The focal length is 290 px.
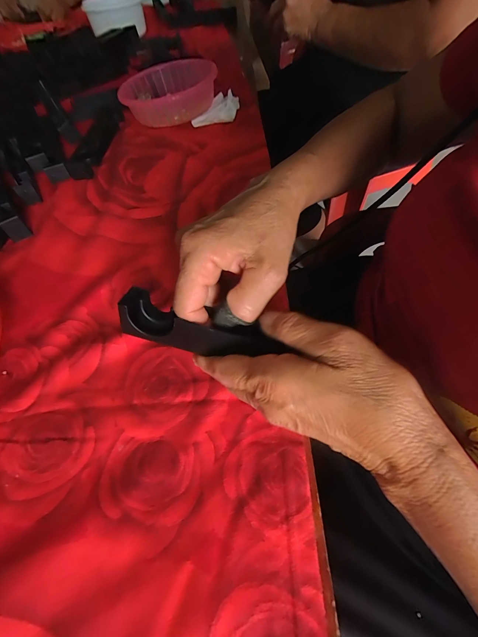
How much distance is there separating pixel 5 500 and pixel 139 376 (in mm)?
121

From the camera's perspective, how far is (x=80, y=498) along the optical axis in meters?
0.206

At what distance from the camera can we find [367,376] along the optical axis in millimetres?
153

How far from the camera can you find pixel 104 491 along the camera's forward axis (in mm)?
208

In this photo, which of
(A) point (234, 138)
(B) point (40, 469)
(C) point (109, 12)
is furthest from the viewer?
(C) point (109, 12)

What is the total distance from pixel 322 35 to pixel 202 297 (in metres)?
0.626

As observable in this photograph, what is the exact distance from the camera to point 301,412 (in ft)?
0.554

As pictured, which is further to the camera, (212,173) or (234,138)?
(234,138)

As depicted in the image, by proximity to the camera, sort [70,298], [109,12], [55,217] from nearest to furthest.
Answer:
[70,298], [55,217], [109,12]

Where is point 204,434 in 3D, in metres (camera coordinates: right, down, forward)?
(-0.027, 0.089, 0.226)

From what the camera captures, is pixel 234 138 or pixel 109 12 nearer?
pixel 234 138

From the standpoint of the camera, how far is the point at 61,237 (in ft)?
1.196

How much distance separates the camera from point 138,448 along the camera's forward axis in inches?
8.80

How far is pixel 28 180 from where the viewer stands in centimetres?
40.3

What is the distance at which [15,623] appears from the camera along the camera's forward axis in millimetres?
171

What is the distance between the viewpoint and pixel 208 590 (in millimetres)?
172

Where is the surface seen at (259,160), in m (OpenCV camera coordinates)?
(0.030, -0.230, 0.429)

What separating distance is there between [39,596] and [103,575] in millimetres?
38

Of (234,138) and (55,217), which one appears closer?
(55,217)

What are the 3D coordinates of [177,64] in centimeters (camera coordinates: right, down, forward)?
(-11.2, -46.5, 54.0)

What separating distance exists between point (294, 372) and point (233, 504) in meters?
0.107

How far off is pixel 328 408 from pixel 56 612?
0.656 ft

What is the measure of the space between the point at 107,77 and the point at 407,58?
577 millimetres
